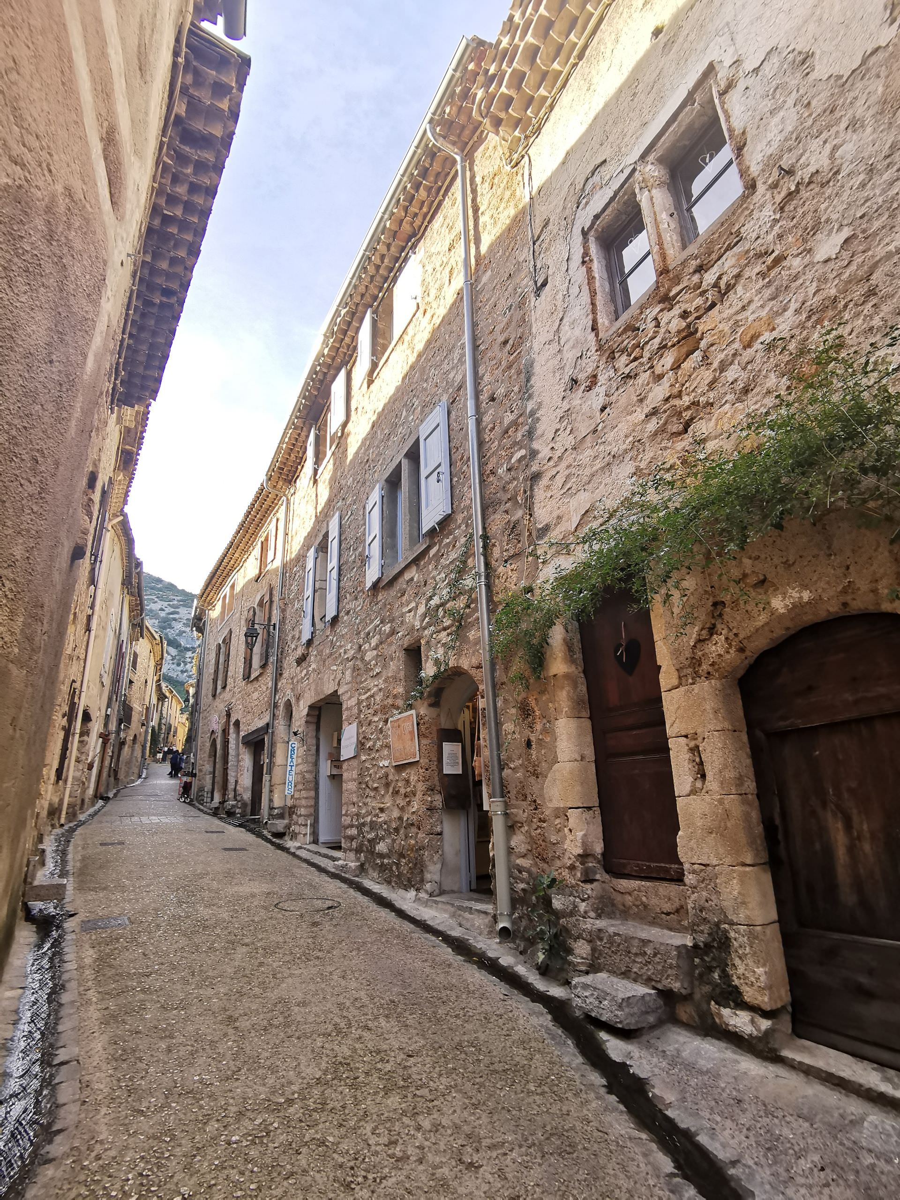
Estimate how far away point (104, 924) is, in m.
4.211
